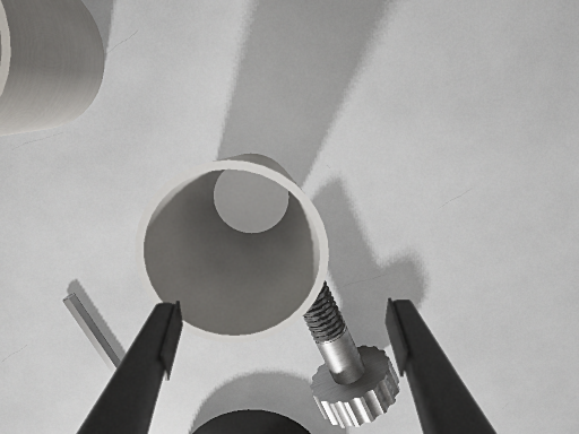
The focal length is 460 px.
Measured against the spot at pixel <270, 395> and the bolt, the gripper tips sit closer to the bolt.
The distance from the fingertips to the driver bit is 0.190 metres.
Before approaching the spot at pixel <413, 63>, the arm must first move 0.069 metres right and 0.032 metres up.
